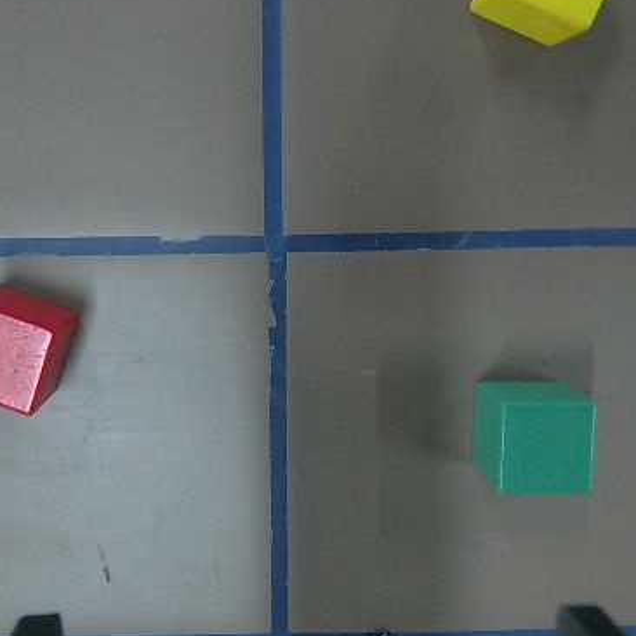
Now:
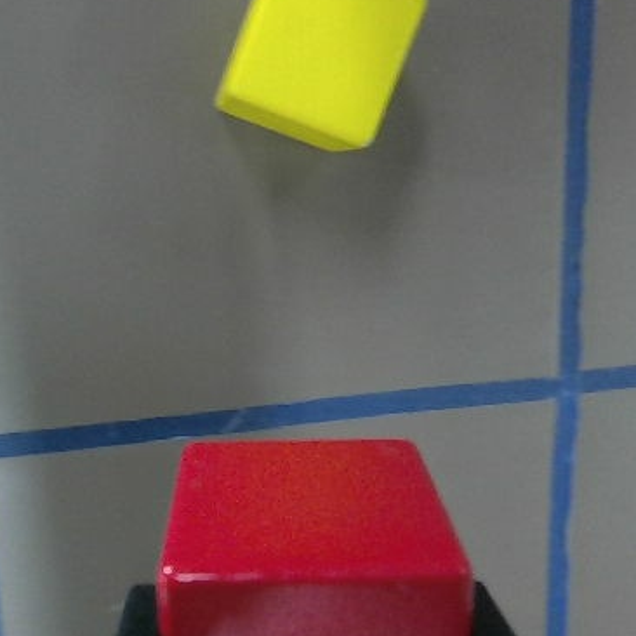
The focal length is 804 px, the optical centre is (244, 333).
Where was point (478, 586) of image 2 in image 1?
on the gripper
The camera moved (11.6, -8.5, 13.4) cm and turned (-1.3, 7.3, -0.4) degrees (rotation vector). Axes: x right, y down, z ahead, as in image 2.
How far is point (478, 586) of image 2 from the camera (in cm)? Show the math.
Same point in image 1: it moves with the camera, so can't triangulate
Depth by eye ≈ 15.1 cm
